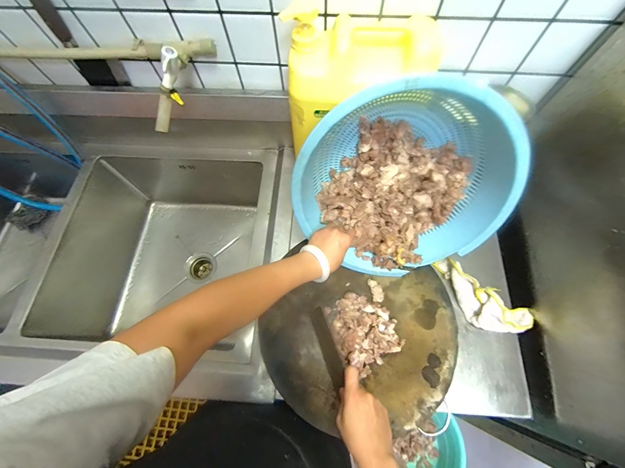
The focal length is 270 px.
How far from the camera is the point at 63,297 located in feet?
2.77

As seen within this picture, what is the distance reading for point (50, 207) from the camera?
3.254 feet

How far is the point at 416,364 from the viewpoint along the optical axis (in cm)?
52.0

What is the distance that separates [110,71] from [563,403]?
117.2 centimetres

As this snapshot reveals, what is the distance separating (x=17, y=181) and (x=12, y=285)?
1.244ft

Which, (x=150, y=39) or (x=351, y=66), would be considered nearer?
(x=351, y=66)

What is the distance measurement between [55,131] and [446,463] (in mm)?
1495

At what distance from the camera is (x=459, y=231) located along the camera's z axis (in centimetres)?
53.8

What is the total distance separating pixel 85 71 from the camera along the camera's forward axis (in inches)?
24.93

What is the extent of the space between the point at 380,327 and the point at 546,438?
0.37 meters

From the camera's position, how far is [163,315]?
0.29m

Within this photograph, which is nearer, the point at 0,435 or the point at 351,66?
the point at 0,435

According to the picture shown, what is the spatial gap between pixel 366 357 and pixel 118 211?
0.98 metres

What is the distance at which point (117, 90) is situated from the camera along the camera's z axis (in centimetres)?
66.6

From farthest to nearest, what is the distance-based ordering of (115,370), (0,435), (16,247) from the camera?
(16,247) → (115,370) → (0,435)

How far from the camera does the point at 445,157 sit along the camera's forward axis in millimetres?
507

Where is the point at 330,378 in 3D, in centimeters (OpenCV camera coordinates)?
(3.4, 27.8, 51.3)

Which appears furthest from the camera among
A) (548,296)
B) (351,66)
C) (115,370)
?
(548,296)

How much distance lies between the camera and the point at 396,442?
86.3 cm

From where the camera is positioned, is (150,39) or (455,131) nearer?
(455,131)

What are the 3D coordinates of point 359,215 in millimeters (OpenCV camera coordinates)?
(97, -37, 551)

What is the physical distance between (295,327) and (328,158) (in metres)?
0.35

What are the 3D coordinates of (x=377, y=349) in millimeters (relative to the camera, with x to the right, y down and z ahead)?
(124, 221, 512)
